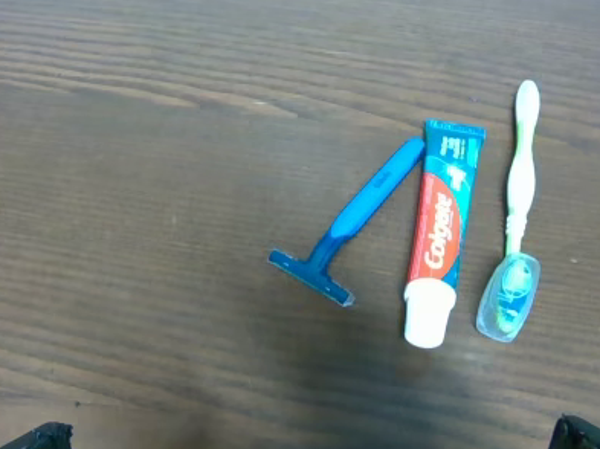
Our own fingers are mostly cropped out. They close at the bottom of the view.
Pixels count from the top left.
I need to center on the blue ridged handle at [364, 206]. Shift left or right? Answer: right
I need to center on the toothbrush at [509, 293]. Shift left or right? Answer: right
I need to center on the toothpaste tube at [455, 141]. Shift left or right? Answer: right
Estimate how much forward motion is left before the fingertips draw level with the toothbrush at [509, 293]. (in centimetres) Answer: 11.2
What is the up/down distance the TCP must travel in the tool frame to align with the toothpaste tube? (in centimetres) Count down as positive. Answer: -1.7
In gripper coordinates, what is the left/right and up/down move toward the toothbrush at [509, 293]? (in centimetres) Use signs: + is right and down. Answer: (8.8, 2.8)
